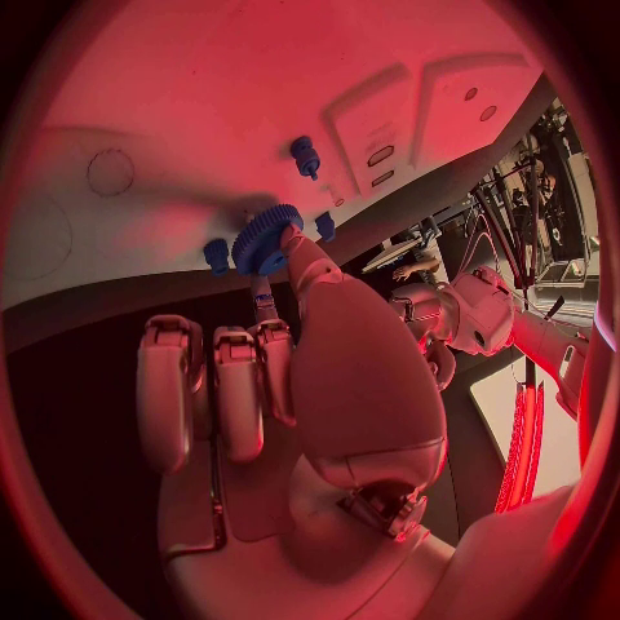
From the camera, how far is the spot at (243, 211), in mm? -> Along the camera's viewing axis, the spot at (243, 211) is 119 mm out.
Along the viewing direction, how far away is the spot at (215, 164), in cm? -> Seen from the camera, the spot at (215, 164) lies at a depth of 7.1 cm.
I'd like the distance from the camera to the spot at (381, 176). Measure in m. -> The camera is separated from the spot at (381, 176) by 0.137 m.
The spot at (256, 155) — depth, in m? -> The z-distance from the camera to the spot at (256, 155) is 0.080 m.
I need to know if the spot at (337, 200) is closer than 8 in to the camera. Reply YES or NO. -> YES
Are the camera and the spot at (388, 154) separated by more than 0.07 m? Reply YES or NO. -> YES
